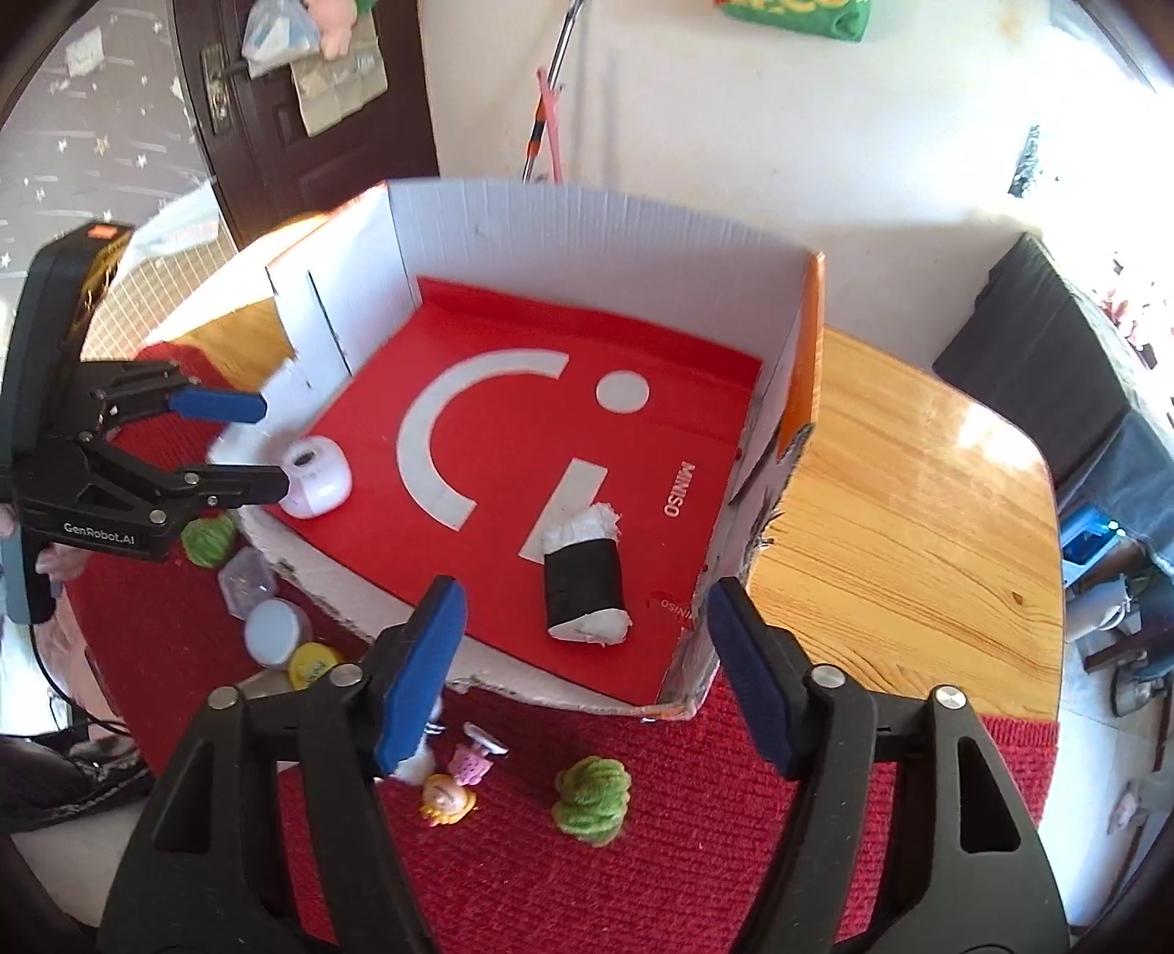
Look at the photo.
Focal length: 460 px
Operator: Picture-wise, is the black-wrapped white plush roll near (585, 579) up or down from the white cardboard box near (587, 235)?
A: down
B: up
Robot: A
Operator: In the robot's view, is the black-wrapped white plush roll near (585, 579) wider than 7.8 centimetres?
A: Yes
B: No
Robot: B
